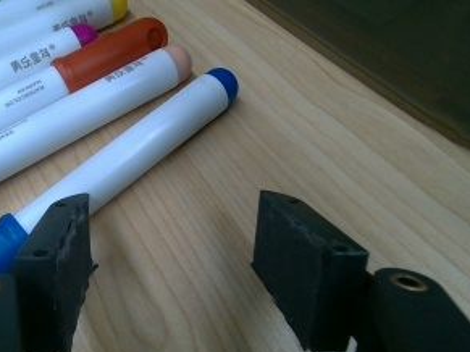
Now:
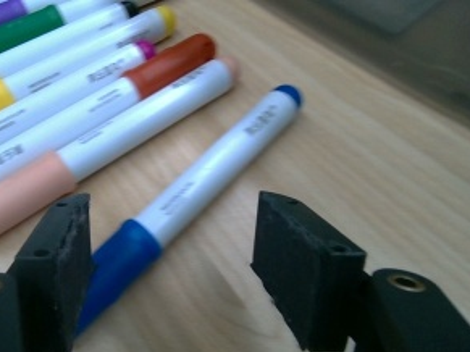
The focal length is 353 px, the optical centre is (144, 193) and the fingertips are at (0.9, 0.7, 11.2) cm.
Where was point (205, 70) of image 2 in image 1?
[147, 60]
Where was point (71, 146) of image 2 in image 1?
out of view
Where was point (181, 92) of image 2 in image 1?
[115, 86]
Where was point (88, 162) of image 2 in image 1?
out of view
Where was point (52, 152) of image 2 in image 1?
out of view
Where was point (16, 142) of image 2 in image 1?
out of view
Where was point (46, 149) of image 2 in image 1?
out of view
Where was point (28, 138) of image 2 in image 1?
out of view
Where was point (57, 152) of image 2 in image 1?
out of view
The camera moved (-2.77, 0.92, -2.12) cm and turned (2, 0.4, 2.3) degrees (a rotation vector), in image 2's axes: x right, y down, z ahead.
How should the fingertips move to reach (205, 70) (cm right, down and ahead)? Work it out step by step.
Same point in image 1: (147, 60)
Lens distortion: small
With the camera's turn undone = (147, 60) rotated by (-2, -0.4, -2.3) degrees = (139, 74)
Parallax in x = 139 - 205 = -66 px
Pixels from centre = 139 - 144 = -5 px
Depth = (focal length * move right - pixels from centre * move ahead) / parallax = (353 * (-2.77) - (-5) * (-2.12)) / (-66) = (-977.81 - 10.6) / (-66) = -988.41 / (-66) = 15.0 cm
Right of the camera = (x - centre x) * depth / focal length = (205 - 144) * 15.0 / 353 = 2.6 cm
Down from the camera = (y - centre y) * depth / focal length = (70 - 193) * 15.0 / 353 = -5.2 cm
Offset = (right, down, depth) - fingertips = (2.6, -5.2, 15.0) - (0.9, 0.7, 11.2) = (1.7, -5.9, 3.8) cm
If I closed now, would that point be between the fingertips? no
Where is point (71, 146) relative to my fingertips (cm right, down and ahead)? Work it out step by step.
Same point in image 1: out of view, so can't triangulate
Estimated depth ~ 13.4 cm
Right of the camera = (x - centre x) * depth / focal length = (71 - 144) * 13.4 / 353 = -2.8 cm
Down from the camera = (y - centre y) * depth / focal length = (146 - 193) * 13.4 / 353 = -1.8 cm
Offset = (right, down, depth) - fingertips = (-2.8, -1.8, 13.4) - (0.9, 0.7, 11.2) = (-3.7, -2.5, 2.2) cm
If I closed now, would that point be between the fingertips? no
